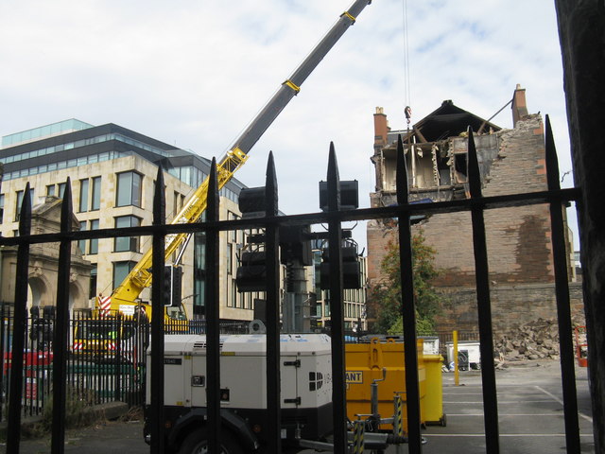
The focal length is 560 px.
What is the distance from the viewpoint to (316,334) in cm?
796

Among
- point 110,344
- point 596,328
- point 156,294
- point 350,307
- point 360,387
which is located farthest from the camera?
point 350,307

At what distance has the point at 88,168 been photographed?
46.5 m

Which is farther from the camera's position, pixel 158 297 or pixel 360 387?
pixel 360 387

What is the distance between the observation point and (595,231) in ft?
6.83

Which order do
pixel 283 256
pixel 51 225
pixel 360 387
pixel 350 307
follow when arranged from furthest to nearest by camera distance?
pixel 350 307
pixel 51 225
pixel 360 387
pixel 283 256

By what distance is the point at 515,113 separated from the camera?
1334 inches

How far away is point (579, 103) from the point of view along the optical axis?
2.17 metres

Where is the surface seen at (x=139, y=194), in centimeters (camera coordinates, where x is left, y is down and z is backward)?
(1329, -266, -4534)

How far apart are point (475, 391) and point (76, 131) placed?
53.8 m

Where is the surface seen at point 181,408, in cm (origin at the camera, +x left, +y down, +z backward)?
(161, 241, -739)

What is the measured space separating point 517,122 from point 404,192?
32.6 m

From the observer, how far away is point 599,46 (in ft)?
7.03

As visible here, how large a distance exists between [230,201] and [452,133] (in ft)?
83.3

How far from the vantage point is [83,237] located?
292 cm

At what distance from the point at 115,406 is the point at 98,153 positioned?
4713 cm

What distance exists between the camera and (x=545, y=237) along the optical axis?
99.3 ft

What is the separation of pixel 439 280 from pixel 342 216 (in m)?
29.4

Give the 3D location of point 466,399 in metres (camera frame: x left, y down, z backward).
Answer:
(-4.47, 4.70, -15.15)

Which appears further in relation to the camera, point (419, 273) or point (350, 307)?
point (350, 307)

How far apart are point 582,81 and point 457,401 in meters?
14.1

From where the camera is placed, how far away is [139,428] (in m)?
11.0

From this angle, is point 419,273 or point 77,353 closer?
point 77,353
